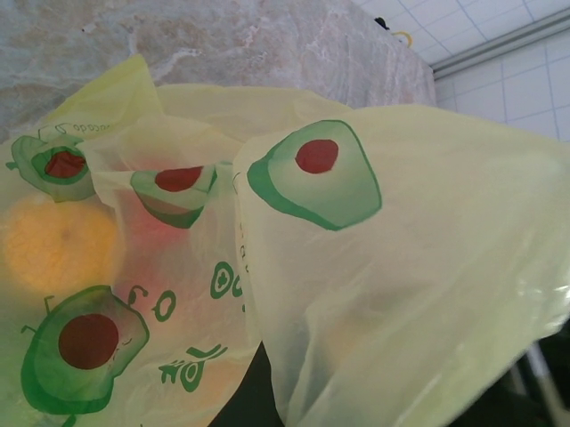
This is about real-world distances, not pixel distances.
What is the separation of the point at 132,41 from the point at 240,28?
130mm

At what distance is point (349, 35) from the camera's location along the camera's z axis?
527mm

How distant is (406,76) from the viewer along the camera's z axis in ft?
2.167

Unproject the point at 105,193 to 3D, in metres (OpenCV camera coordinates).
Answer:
(-0.108, -0.013, 0.211)

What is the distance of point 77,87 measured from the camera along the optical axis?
0.800 feet

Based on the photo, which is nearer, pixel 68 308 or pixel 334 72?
pixel 68 308

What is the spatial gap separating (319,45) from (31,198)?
39.3cm

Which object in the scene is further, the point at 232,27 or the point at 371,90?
the point at 371,90

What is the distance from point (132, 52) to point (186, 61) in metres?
0.051

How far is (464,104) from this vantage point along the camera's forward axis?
77.5 cm

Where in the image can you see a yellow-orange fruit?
(57,245)

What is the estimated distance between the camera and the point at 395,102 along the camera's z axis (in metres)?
0.611

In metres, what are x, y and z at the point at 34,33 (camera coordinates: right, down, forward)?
(-0.166, -0.121, 0.229)

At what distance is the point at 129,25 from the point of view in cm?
27.7

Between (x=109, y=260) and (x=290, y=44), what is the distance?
0.335m

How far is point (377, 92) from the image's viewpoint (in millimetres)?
566

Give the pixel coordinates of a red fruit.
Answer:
[156,222]

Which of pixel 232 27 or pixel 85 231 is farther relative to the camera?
pixel 232 27

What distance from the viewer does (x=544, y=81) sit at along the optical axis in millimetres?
678
